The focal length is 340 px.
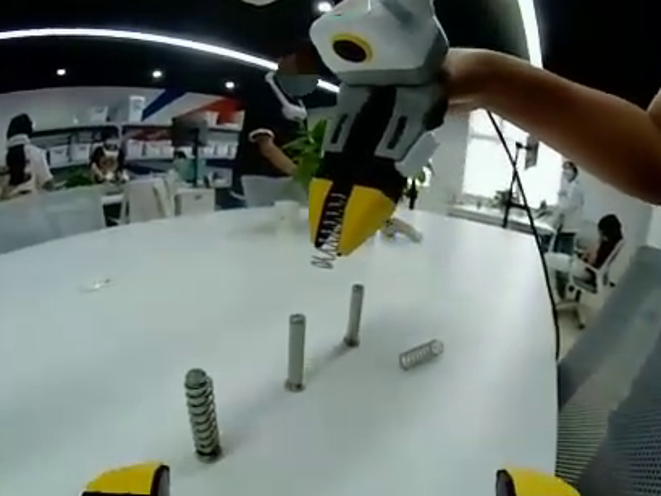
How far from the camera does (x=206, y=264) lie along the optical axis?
1.848 ft

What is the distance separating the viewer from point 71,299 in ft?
1.22

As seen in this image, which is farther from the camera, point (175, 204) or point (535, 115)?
point (175, 204)

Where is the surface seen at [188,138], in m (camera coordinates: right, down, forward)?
(-1.628, -1.337, 3.626)

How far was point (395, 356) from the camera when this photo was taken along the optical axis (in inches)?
11.84

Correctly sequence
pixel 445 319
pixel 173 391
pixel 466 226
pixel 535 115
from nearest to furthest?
pixel 173 391
pixel 535 115
pixel 445 319
pixel 466 226

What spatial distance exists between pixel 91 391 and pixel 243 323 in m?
0.18

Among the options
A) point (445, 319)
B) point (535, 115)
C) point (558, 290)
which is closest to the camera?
point (535, 115)

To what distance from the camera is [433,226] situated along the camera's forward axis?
1.30 m

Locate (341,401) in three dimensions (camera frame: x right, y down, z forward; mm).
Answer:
(8, 110, 229)

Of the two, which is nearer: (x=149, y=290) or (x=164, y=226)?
(x=149, y=290)

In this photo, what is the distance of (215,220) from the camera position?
108.3 cm

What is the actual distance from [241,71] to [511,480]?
591.1 centimetres

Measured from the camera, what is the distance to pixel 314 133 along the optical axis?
893 millimetres

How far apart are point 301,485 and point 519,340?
317mm

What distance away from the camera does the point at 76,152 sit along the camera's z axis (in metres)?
3.82

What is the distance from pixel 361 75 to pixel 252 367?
0.791 feet

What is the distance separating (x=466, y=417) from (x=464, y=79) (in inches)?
9.98

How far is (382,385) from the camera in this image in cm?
25.3

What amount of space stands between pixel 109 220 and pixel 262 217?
211.7 cm

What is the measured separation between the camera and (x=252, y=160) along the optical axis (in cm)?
161.0

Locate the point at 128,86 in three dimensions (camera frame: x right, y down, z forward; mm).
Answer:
(-3024, -2630, 4176)

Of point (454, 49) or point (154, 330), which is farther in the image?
point (154, 330)
